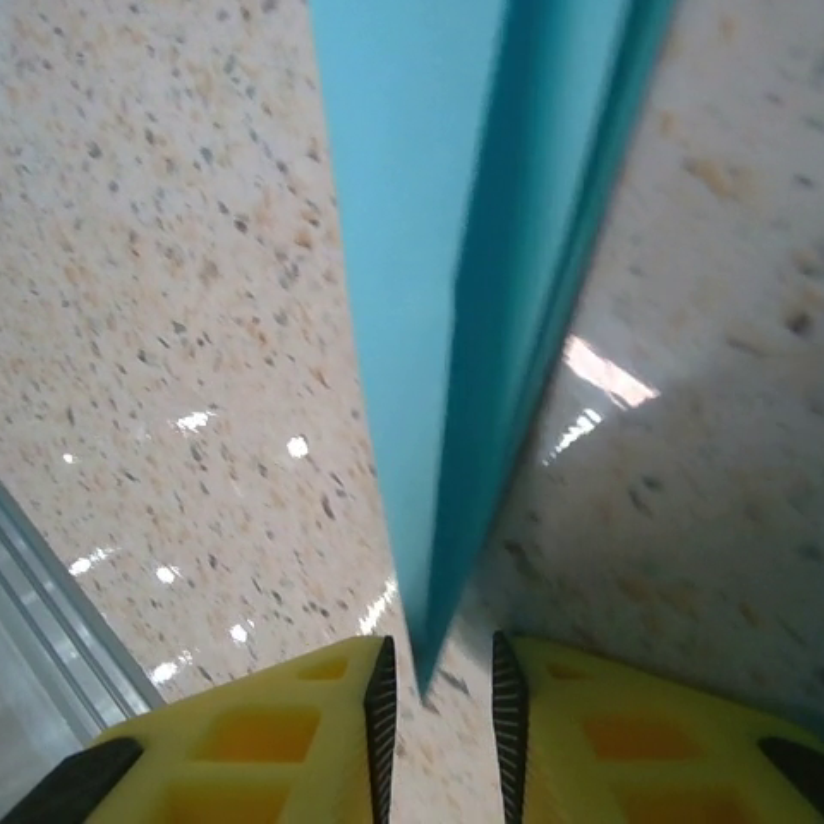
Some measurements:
Q: Operator question: how far should I jog the arm left/right and up/down to center on the light-blue paper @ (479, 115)?
A: 0.3 centimeters to the right; 7.0 centimeters up
Q: How deep is the light-blue paper relative to the fingertips, in the gripper's pointing direction?
A: 1.0 centimeters
